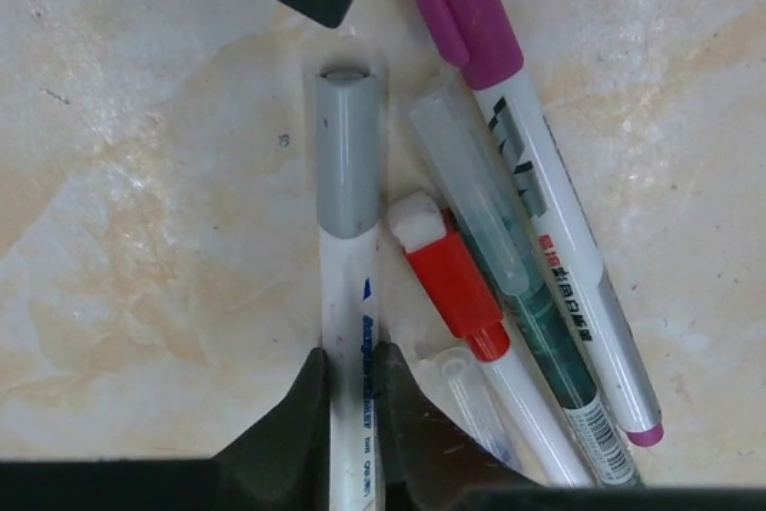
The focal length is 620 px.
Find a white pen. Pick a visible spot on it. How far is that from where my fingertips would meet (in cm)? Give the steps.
Where the fingertips would meet: at (358, 359), depth ≈ 14.9 cm
White pen: at (345, 89), depth ≈ 11.2 cm
Forward = object depth - fingertip depth = 11.2 - 14.9 = -3.7 cm
Right of the fingertips ≈ -0.2 cm
Down from the fingertips ≈ -5.4 cm
Total distance = sqrt(forward^2 + right^2 + down^2) = sqrt((-3.7)^2 + (-0.2)^2 + (-5.4)^2) = 6.5 cm
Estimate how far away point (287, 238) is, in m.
0.135
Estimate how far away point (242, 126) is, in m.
0.123
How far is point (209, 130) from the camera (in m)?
0.124
